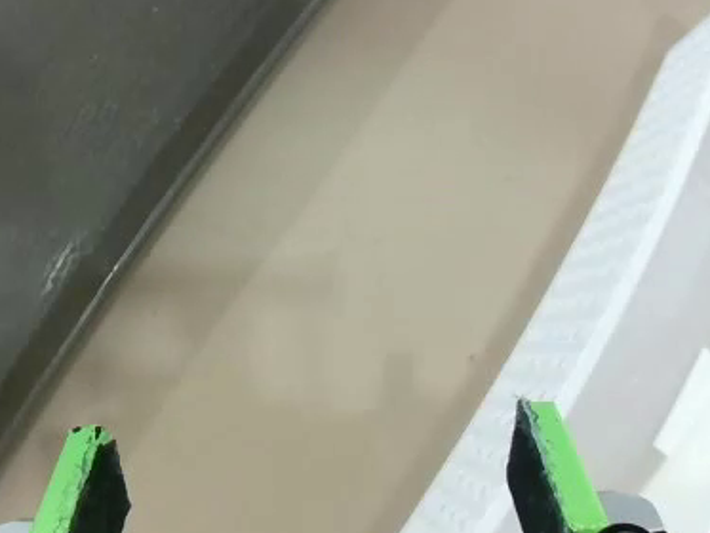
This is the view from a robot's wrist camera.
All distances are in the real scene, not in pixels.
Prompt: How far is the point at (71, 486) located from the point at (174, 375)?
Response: I get 5.1 inches.

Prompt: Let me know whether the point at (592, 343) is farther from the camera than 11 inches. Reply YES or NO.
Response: NO.

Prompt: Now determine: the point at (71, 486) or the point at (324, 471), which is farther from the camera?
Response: The point at (324, 471), it's more distant.

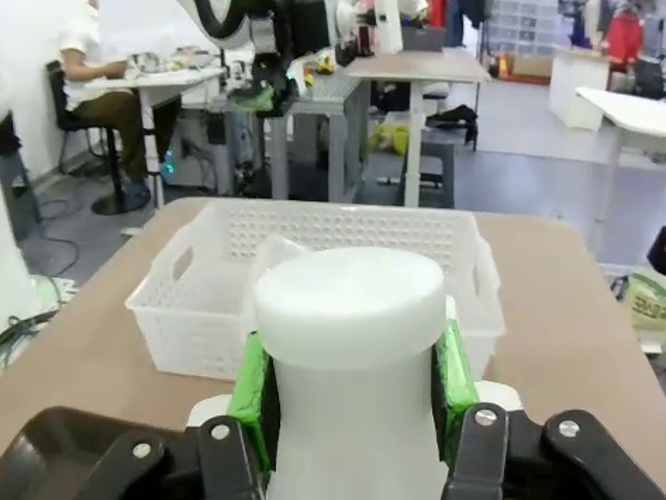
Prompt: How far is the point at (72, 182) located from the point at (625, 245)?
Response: I get 140.6 inches.

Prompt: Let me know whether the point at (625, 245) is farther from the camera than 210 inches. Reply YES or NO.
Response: NO.

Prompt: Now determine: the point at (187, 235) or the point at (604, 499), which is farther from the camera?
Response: The point at (187, 235), it's more distant.

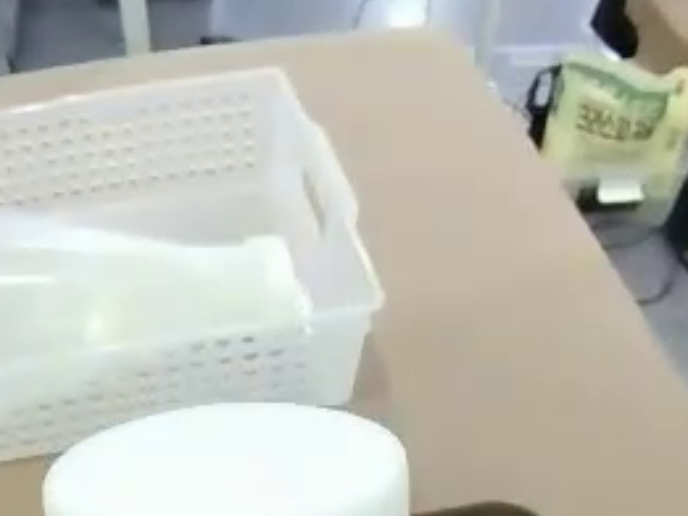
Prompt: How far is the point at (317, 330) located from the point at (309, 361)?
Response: I get 0.8 inches.

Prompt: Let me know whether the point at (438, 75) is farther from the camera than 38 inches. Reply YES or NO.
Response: NO.

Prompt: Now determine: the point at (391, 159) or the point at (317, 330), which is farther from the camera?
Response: The point at (391, 159), it's more distant.

